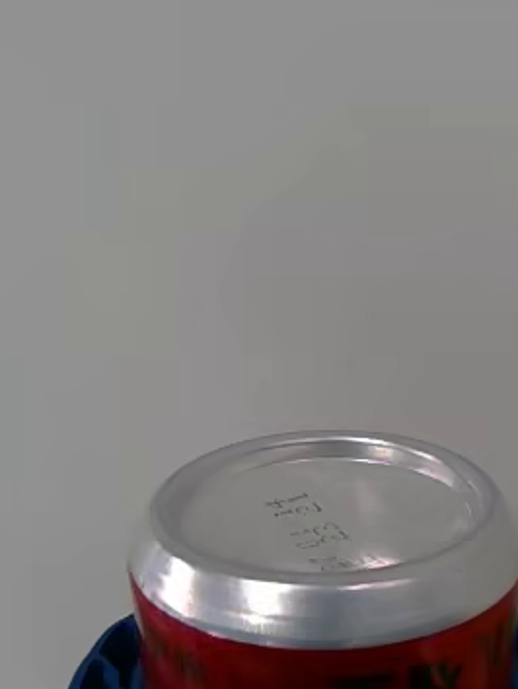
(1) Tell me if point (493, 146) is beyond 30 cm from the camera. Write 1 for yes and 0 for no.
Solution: 0
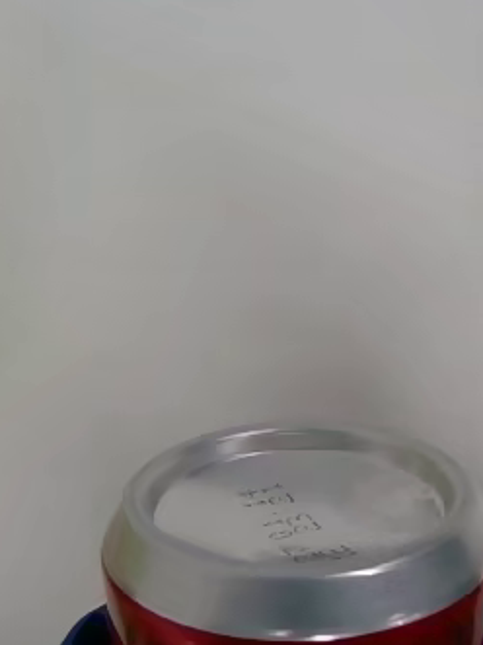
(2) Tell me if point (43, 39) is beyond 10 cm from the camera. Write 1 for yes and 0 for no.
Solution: 1
